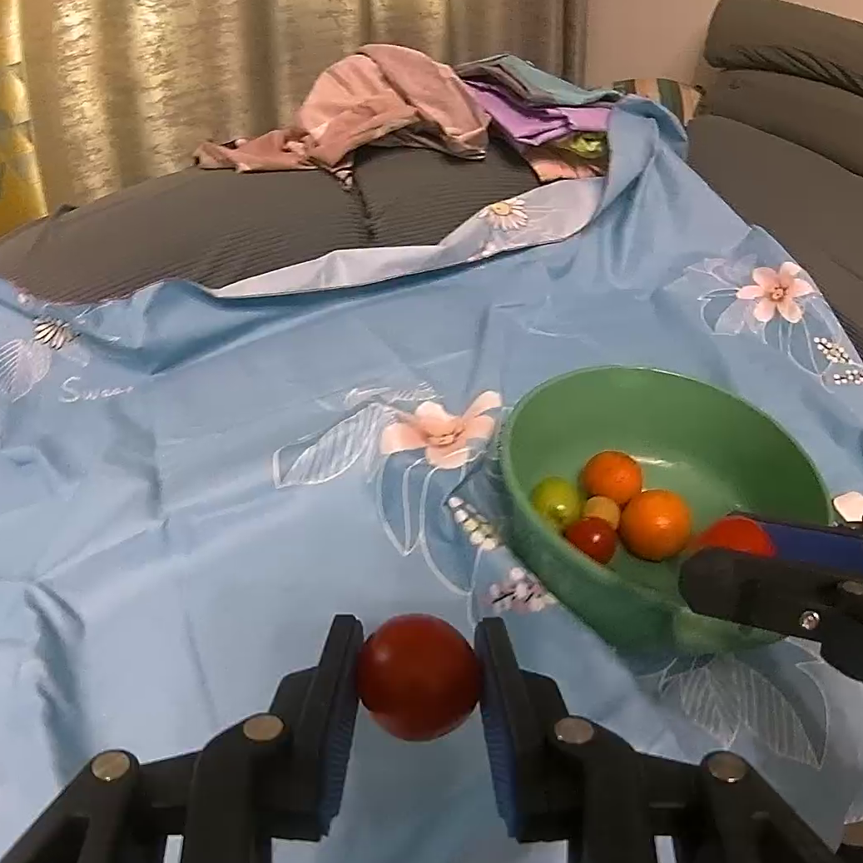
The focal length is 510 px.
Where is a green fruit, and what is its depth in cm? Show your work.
Location: (554, 498)
Opposite edges: (539, 482), (577, 519)
Size in the image = √((577 − 539)² + (519 − 482)²) = 53 px
Actual size ≈ 3.4 cm
Depth = focal length × actual size / size in the image = 510 × 3.4 / 53 = 32.7 cm
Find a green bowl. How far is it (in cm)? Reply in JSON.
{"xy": [697, 443], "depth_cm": 33.7}
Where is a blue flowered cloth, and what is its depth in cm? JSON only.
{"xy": [138, 503], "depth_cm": 31.7}
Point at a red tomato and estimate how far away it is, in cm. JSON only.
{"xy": [420, 675], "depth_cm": 9.9}
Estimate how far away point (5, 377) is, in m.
0.391
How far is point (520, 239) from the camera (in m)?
0.587
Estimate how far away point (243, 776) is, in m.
0.064
